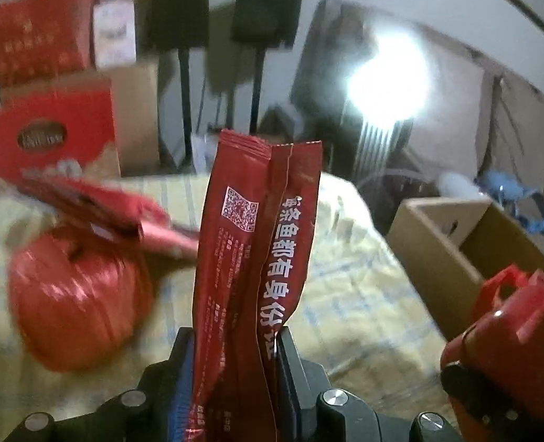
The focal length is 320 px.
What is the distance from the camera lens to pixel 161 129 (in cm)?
103.2

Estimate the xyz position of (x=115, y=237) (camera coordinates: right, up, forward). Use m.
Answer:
(-0.082, -0.007, 0.156)

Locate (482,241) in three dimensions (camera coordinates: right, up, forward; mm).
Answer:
(376, -26, 483)

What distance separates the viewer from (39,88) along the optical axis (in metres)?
0.508

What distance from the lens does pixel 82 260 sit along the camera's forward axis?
167 mm

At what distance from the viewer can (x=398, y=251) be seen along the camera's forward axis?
1.312 feet

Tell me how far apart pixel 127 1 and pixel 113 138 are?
331 millimetres

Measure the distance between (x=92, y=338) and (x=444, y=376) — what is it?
20.5 cm

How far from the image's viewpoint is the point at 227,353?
0.106 m

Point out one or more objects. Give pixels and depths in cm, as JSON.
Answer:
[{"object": "red foil-wrapped ball", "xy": [78, 305], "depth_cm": 15.5}]

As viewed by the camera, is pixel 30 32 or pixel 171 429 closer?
pixel 171 429

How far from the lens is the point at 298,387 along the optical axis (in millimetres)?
80

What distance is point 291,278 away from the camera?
0.119 meters

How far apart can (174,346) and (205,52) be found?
3.560ft

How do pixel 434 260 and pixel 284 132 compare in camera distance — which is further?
pixel 284 132

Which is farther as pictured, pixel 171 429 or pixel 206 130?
pixel 206 130

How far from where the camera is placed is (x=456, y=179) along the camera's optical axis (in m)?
0.796

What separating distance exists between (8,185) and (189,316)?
0.615 m
